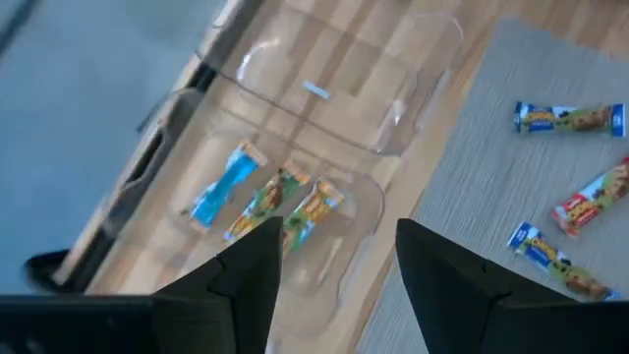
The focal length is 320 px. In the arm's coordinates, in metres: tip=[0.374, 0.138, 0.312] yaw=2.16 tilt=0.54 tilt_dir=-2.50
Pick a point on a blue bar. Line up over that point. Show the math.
Blue bar: at (220, 182)
Where the gripper would land: (332, 239)
Gap right in the picture ≈ -0.139 m
Gap up in the picture ≈ 0.069 m
Picture right, in the arm's axes = (cos(yaw), sin(yaw)) = (cos(2.16), sin(2.16)) = (-0.556, 0.831)
Picture up, in the arm's axes = (-sin(yaw), cos(yaw)) = (-0.831, -0.556)
Move = gap right × picture right + gap up × picture up = -0.139 × (-0.556, 0.831) + 0.069 × (-0.831, -0.556) = (0.020, -0.154) m
New position = tip + move = (0.374, 0.138) + (0.020, -0.154) = (0.394, -0.016) m
Distance to move = √(0.020² + (-0.154)²) = 0.155 m
Lined up before the move (within 0.02 m)? 0.155 ≥ 0.02, so no
